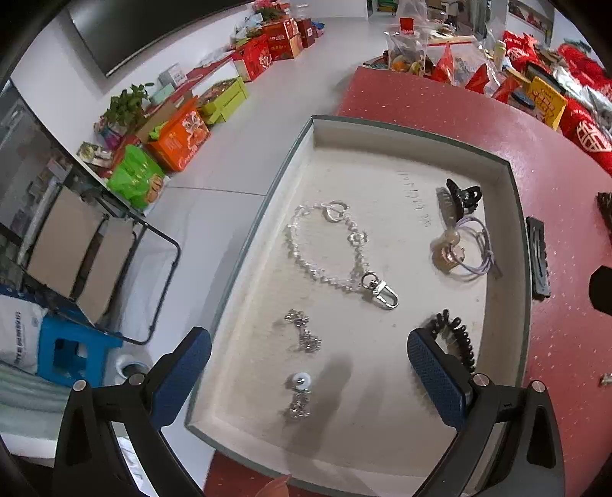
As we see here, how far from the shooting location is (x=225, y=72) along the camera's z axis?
127.1 cm

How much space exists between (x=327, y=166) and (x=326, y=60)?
2.10 m

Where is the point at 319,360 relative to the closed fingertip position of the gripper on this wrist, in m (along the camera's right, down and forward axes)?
(0.008, 0.033, 0.020)

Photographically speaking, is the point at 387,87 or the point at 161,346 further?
the point at 161,346

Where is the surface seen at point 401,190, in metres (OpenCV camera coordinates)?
(0.082, -0.063, 0.191)

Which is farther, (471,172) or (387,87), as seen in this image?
(387,87)

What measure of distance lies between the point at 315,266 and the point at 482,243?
5.73 inches

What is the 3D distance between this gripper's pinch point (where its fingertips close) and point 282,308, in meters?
0.04

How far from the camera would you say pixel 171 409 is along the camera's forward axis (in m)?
0.06

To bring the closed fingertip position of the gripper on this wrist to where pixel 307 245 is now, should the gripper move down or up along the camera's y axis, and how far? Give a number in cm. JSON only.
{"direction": "up", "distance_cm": 4.7}

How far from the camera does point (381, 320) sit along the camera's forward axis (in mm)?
154

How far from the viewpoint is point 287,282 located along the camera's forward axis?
17.6 centimetres

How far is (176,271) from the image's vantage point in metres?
0.87

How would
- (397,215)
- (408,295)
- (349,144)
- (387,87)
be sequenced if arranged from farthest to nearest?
(387,87), (349,144), (397,215), (408,295)

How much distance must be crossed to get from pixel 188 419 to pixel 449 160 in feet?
1.02

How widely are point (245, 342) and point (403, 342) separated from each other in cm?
11.3

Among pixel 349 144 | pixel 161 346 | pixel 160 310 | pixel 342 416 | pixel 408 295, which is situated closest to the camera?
pixel 342 416

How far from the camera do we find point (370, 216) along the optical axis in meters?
0.19

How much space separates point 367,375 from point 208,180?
1.15 meters

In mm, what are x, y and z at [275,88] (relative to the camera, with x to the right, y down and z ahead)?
(-239, -1251, 1356)

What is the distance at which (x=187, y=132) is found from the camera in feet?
3.42

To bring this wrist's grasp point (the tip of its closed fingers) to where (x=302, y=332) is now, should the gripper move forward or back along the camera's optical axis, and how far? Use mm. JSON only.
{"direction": "forward", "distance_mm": 30}

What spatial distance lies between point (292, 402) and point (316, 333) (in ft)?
0.17

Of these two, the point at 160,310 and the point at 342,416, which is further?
the point at 160,310

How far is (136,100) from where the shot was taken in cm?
85.2

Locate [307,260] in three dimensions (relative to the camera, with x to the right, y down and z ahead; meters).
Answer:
(-0.001, -0.001, 0.180)

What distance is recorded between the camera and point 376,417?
0.13 metres
